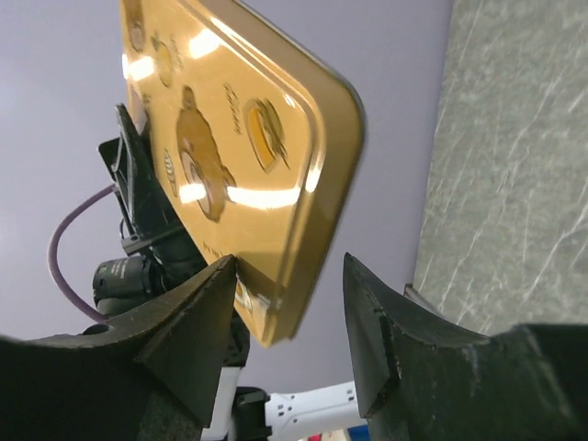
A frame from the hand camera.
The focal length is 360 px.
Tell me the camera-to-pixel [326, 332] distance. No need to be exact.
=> Estimated at 83 centimeters.
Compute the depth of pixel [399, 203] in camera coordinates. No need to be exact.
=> Somewhere near 78 centimeters.
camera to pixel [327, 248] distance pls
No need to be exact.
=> It's 11 centimeters away.
